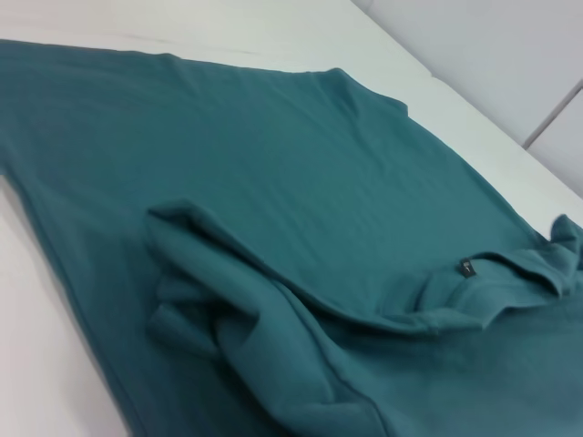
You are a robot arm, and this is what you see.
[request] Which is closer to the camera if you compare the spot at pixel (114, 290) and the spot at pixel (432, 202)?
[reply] Should be the spot at pixel (114, 290).
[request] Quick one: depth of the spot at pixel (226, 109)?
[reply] Approximately 47.1 centimeters.
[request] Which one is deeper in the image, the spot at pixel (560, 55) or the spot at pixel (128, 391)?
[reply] The spot at pixel (560, 55) is the more distant one.
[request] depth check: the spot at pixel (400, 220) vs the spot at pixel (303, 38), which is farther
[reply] My answer is the spot at pixel (303, 38).
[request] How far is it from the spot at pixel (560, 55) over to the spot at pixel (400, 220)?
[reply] The distance is about 55.5 centimeters.
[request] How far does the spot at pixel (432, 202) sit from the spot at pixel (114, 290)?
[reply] Roughly 33.8 centimeters in a straight line.
